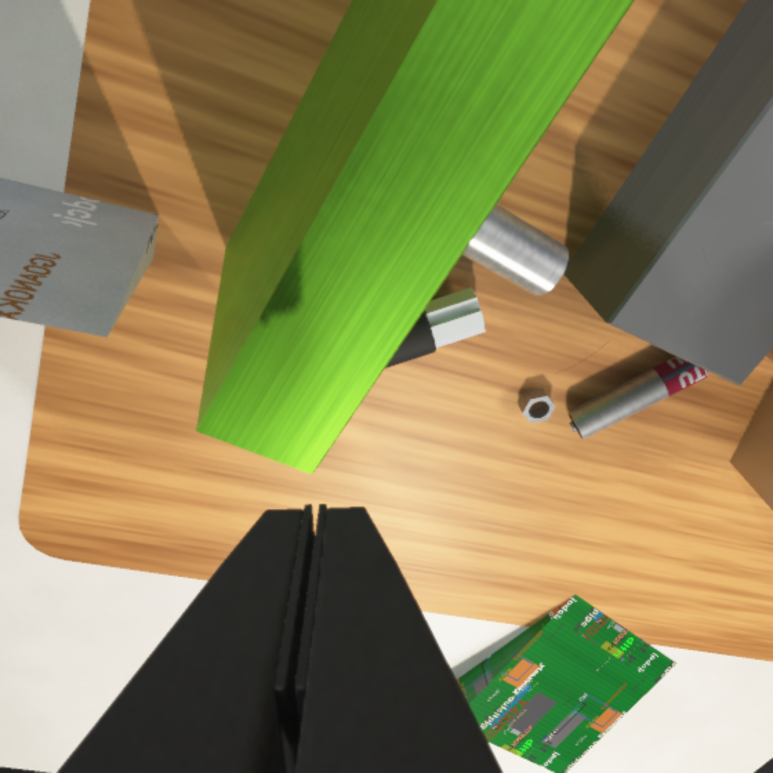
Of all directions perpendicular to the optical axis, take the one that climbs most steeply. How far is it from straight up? Roughly 56°.
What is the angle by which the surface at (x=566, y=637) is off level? Roughly 12°.
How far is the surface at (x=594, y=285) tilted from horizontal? Roughly 90°.
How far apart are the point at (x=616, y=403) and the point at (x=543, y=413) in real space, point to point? Roughly 0.023 m.
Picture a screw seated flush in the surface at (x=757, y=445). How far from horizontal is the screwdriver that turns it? Roughly 0°.
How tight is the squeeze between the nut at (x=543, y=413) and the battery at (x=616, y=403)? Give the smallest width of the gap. Roughly 0.006 m.
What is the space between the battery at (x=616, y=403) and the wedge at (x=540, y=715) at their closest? Roughly 0.088 m.
